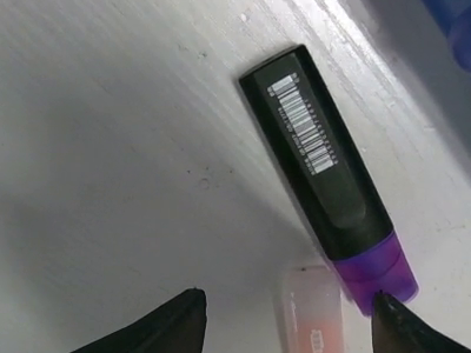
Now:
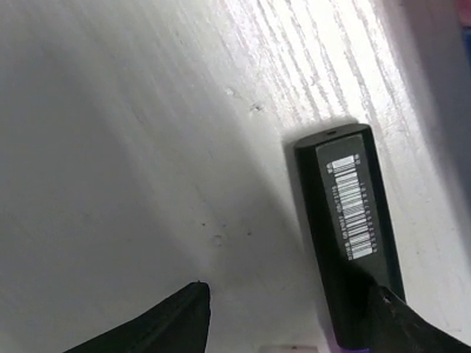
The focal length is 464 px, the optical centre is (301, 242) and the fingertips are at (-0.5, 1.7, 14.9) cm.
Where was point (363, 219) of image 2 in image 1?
[316, 133]
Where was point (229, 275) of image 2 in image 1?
[223, 213]
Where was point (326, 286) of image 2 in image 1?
[303, 204]
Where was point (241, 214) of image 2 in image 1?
[219, 155]
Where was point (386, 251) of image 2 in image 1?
[350, 160]
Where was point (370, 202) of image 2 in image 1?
[319, 117]
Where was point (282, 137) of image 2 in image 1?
[230, 74]
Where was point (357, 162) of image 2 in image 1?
[296, 81]
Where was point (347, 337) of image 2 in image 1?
[335, 250]
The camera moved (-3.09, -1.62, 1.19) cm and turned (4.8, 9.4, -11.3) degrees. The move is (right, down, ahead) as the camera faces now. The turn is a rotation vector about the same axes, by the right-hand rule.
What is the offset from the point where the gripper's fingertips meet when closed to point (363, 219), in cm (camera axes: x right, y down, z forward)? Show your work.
Same point in image 1: (316, 133)
Lens distortion: small
Without the rotation = (316, 133) rotated by (-4.8, -9.4, 11.3) degrees = (257, 170)
Shift in x = 257 - 363 = -106 px
Pixels from centre = 257 - 301 = -44 px
Depth = (focal length * move right - pixels from centre * move ahead) / shift = (464 * (-3.09) - (-44) * 1.19) / (-106) = (-1433.76 - (-52.36)) / (-106) = -1381.4 / (-106) = 13.0 cm
Right of the camera = (x - centre x) * depth / focal length = (363 - 301) * 13.0 / 464 = 1.7 cm
Down from the camera = (y - centre y) * depth / focal length = (219 - 242) * 13.0 / 464 = -0.6 cm
Offset = (right, down, depth) - fingertips = (1.7, -0.6, 13.0) - (-0.5, 1.7, 14.9) = (2.2, -2.3, -1.9) cm
Between the fingers? no
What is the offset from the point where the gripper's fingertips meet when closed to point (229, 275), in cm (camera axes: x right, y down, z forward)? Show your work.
Same point in image 1: (223, 213)
Lens distortion: small
Without the rotation = (223, 213) rotated by (-4.8, -9.4, 11.3) degrees = (146, 228)
Shift in x = 146 - 229 = -83 px
Pixels from centre = 146 - 301 = -155 px
Depth = (focal length * move right - pixels from centre * move ahead) / shift = (464 * (-3.09) - (-155) * 1.19) / (-83) = (-1433.76 - (-184.45)) / (-83) = -1249.31 / (-83) = 15.1 cm
Right of the camera = (x - centre x) * depth / focal length = (229 - 301) * 15.1 / 464 = -2.3 cm
Down from the camera = (y - centre y) * depth / focal length = (275 - 242) * 15.1 / 464 = 1.1 cm
Offset = (right, down, depth) - fingertips = (-2.3, 1.1, 15.1) - (-0.5, 1.7, 14.9) = (-1.8, -0.6, 0.2) cm
Between the fingers? maybe
